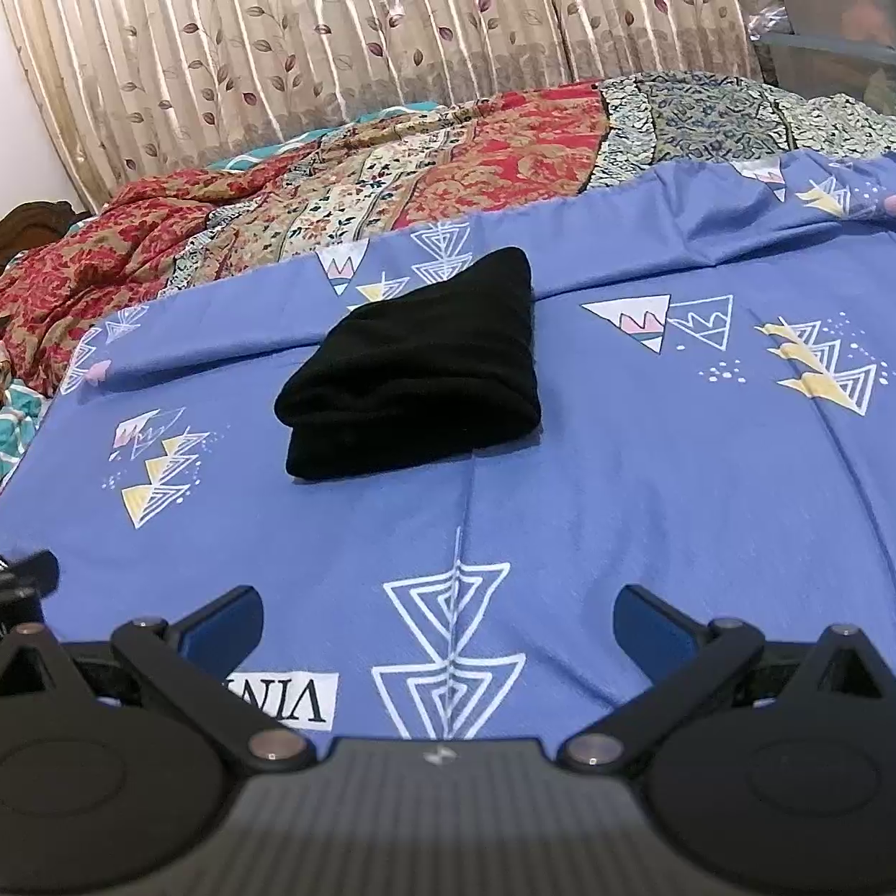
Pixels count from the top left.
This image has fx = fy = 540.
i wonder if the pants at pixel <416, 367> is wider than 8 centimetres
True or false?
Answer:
true
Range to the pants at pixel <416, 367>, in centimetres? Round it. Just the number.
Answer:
36
